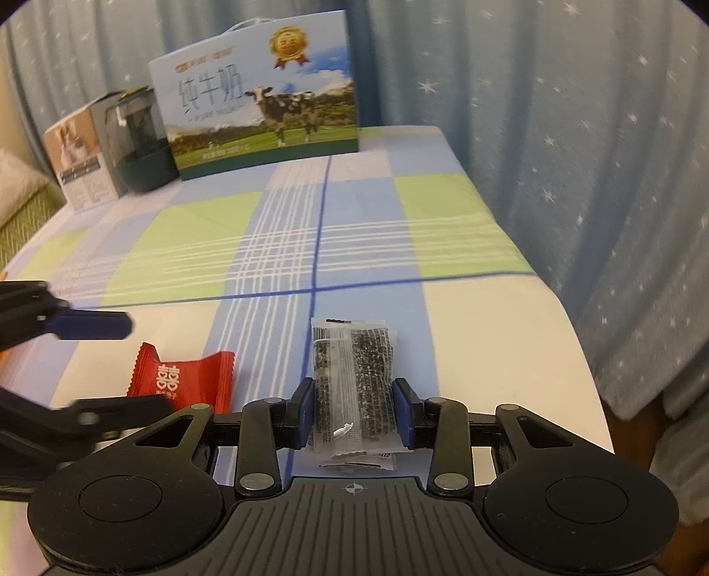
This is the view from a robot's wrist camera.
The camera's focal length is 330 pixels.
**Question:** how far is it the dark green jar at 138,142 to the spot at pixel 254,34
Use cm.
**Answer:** 24.6 centimeters

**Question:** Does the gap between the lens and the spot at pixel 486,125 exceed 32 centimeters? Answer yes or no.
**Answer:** Yes

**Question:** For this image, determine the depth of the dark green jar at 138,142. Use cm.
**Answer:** 38.9 centimeters

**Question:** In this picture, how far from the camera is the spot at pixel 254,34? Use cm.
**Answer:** 29.5 centimeters

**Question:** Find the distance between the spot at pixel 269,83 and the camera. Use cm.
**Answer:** 34.5 centimeters

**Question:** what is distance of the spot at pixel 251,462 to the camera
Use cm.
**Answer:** 6.4 centimeters

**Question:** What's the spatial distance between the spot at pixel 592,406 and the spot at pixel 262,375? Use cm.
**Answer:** 19.8 centimeters

